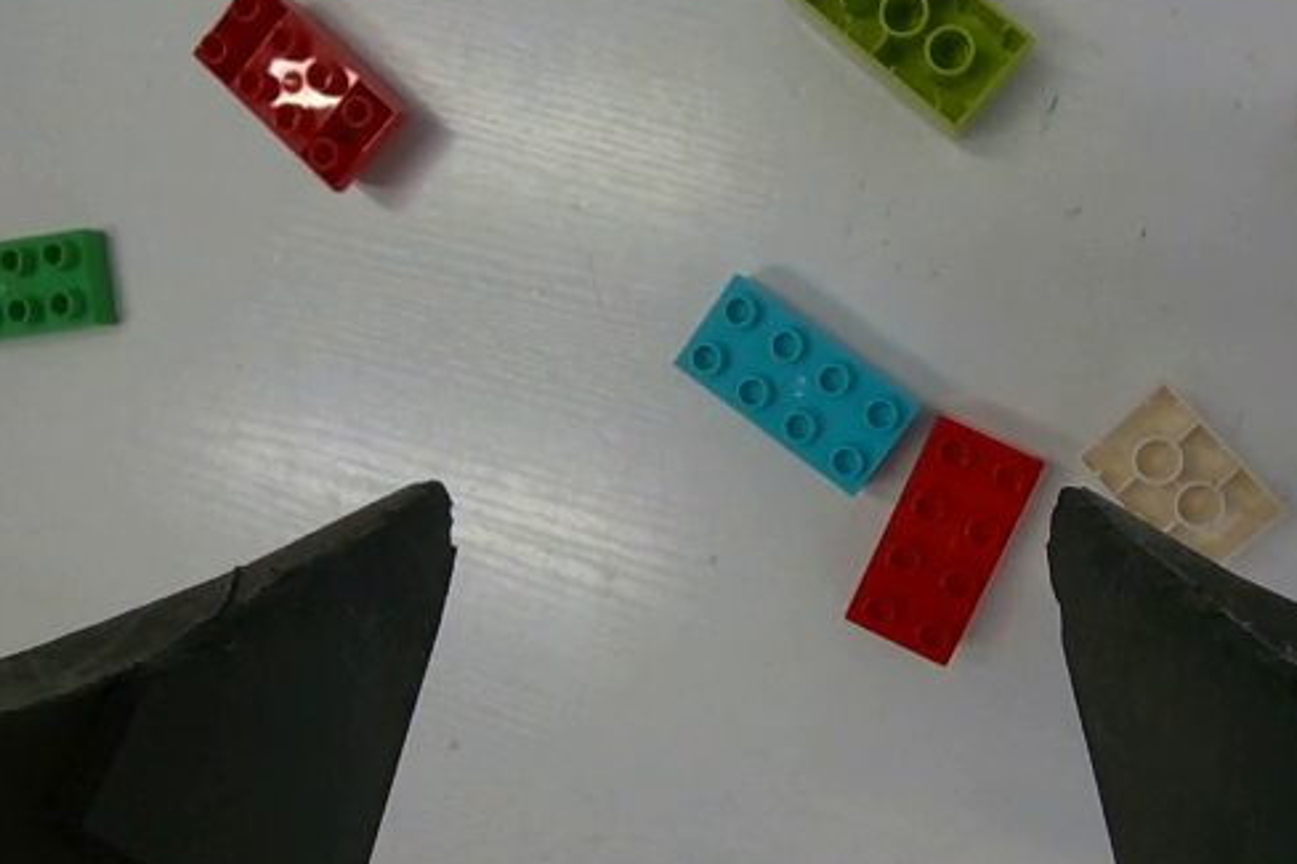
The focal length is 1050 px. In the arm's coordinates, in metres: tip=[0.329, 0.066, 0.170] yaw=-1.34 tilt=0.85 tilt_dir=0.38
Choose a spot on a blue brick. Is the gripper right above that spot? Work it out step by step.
Blue brick: at (758, 357)
Going straight down, the gripper lands at: (852, 429)
Offset right in the image ≈ -0.026 m
Offset up in the image ≈ 0.020 m
Image right, in the arm's axes = (cos(yaw), sin(yaw)) = (cos(-1.34), sin(-1.34)) = (0.229, -0.973)
Image up, in the arm's axes = (-sin(yaw), cos(yaw)) = (0.973, 0.229)
Move = offset right × image right + offset up × image up = -0.026 × (0.229, -0.973) + 0.020 × (0.973, 0.229) = (0.014, 0.030) m
Goal = tip + move = (0.329, 0.066) + (0.014, 0.030) = (0.343, 0.096) m
Length of the move = √(0.014² + 0.030²) = 0.033 m
Lined up (within 0.02 m)? 0.033 ≥ 0.02, so no
